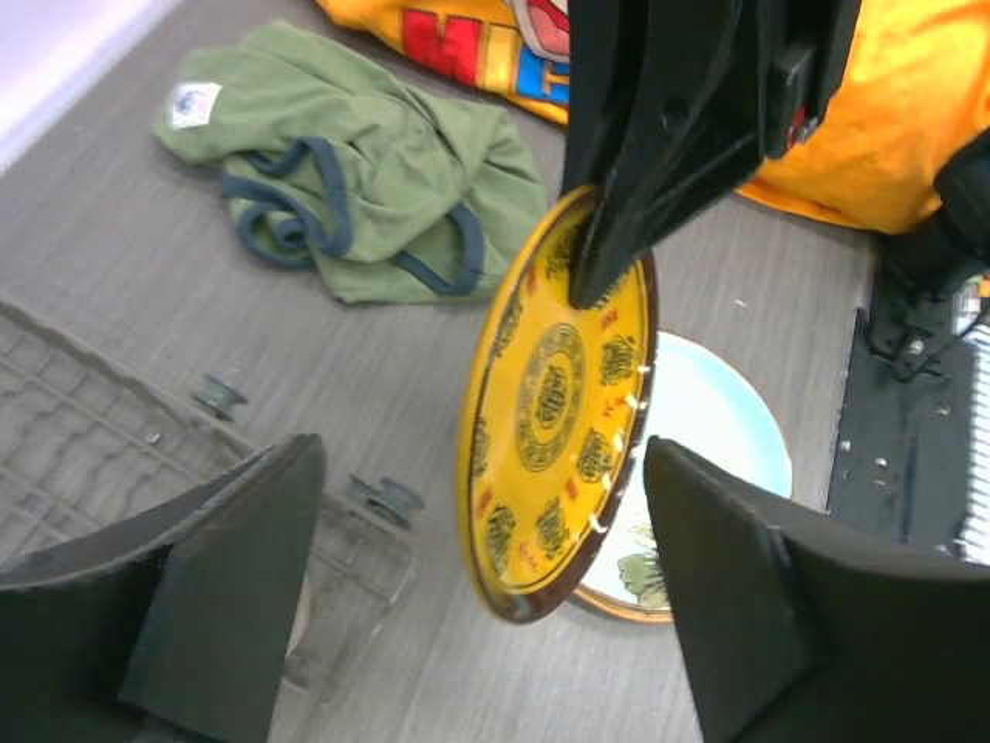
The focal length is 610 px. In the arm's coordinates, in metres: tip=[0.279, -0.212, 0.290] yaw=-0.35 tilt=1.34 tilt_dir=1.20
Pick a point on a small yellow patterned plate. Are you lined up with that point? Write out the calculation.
Small yellow patterned plate: pixel (562, 375)
Where the gripper would land if lowered straight down: (477, 483)
Error right in the picture: about 0.033 m
Error up in the picture: about 0.052 m
Picture right, in the arm's axes = (cos(yaw), sin(yaw)) = (cos(-0.35), sin(-0.35)) = (0.939, -0.343)
Picture up, in the arm's axes = (-sin(yaw), cos(yaw)) = (0.343, 0.939)
Move = error right * picture right + error up * picture up = 0.033 * (0.939, -0.343) + 0.052 * (0.343, 0.939) = (0.049, 0.038) m
Target = tip + move = (0.279, -0.212) + (0.049, 0.038) = (0.328, -0.174) m
Length of the move = sqrt(0.049^2 + 0.038^2) = 0.062 m
Lined up (within 0.02 m)? 0.062 >= 0.02, so no
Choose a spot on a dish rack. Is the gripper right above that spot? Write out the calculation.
Dish rack: pixel (98, 445)
Where the gripper would land if lowered straight down: (477, 483)
Error right in the picture: about -0.247 m
Error up in the picture: about 0.090 m
Picture right, in the arm's axes = (cos(yaw), sin(yaw)) = (cos(-0.35), sin(-0.35)) = (0.939, -0.343)
Picture up, in the arm's axes = (-sin(yaw), cos(yaw)) = (0.343, 0.939)
Move = error right * picture right + error up * picture up = -0.247 * (0.939, -0.343) + 0.090 * (0.343, 0.939) = (-0.201, 0.169) m
Target = tip + move = (0.279, -0.212) + (-0.201, 0.169) = (0.078, -0.043) m
Length of the move = sqrt((-0.201)^2 + 0.169^2) = 0.263 m
Lined up (within 0.02 m)? 0.263 >= 0.02, so no
